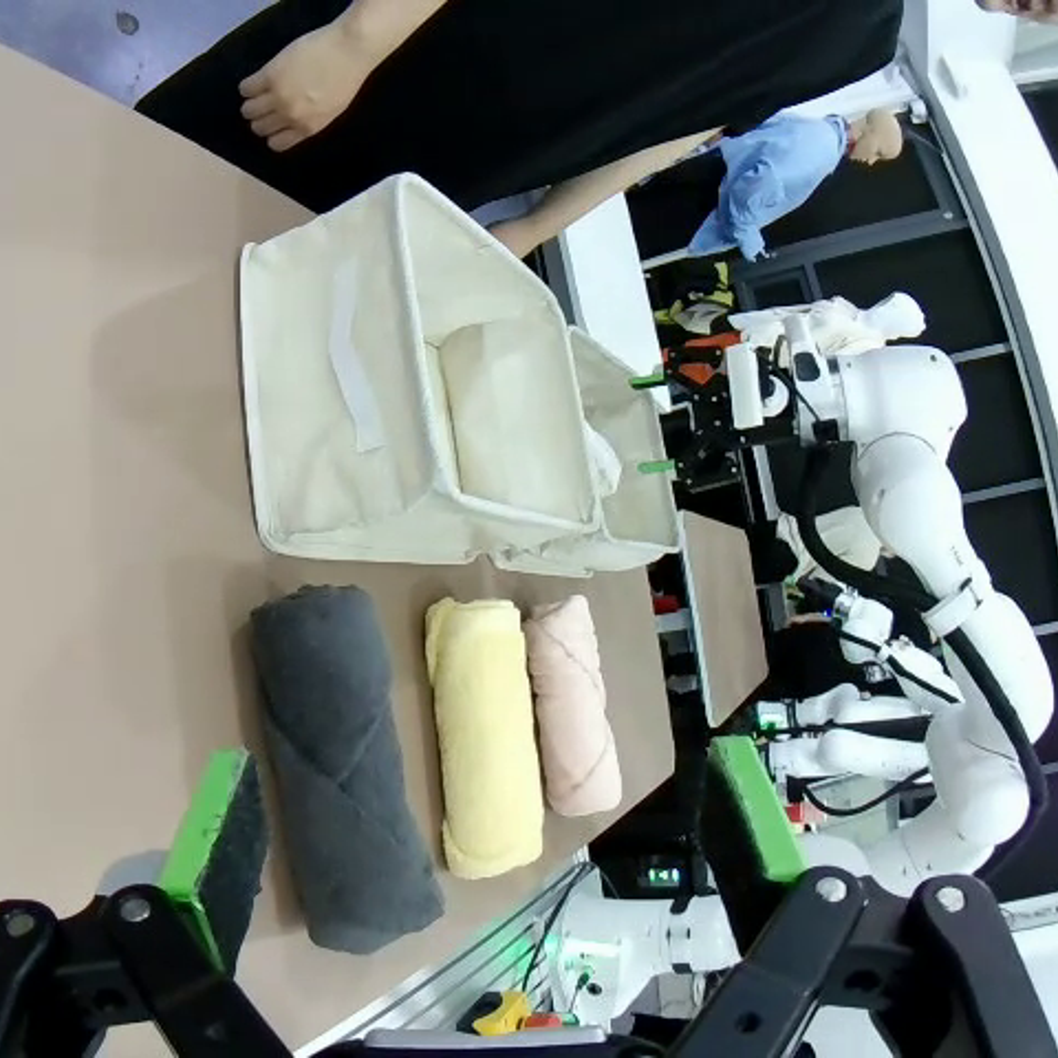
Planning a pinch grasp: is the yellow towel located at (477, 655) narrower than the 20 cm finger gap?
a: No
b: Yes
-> b
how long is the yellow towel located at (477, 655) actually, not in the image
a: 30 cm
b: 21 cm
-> b
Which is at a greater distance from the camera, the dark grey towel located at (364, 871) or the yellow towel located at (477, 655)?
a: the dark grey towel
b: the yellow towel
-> b
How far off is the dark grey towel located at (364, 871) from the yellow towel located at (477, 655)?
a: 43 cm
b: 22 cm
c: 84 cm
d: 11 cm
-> b
